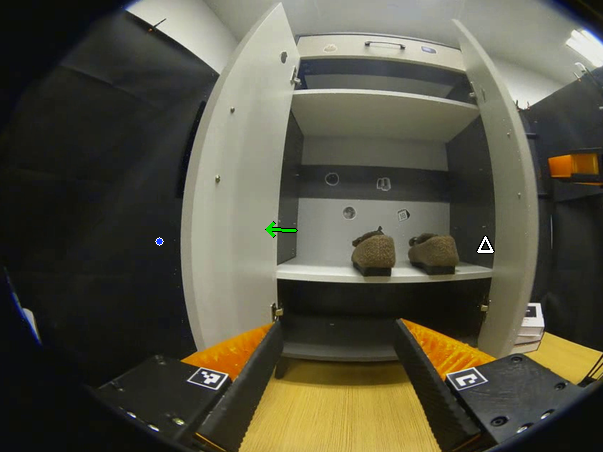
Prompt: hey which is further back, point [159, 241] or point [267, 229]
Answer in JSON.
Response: {"answer": "point [159, 241]"}

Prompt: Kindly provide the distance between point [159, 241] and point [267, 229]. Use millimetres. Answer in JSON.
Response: {"answer_mm": 677}

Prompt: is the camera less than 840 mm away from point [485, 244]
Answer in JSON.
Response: {"answer": true}

